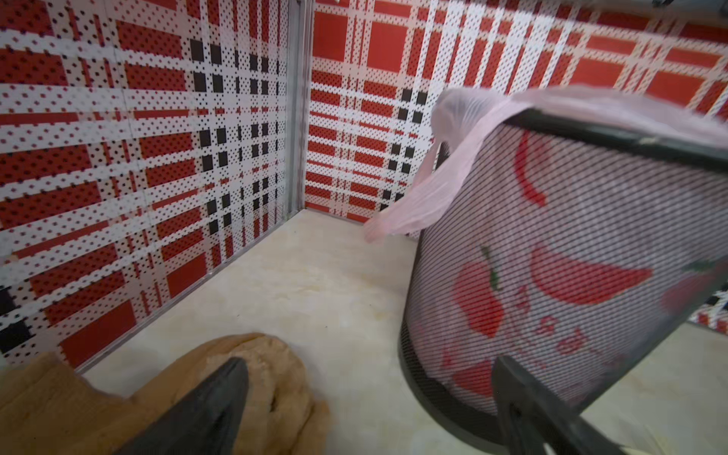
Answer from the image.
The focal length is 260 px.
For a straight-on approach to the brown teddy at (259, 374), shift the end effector 3in left and 3in down.
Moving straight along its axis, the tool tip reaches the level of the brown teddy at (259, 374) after 2in.
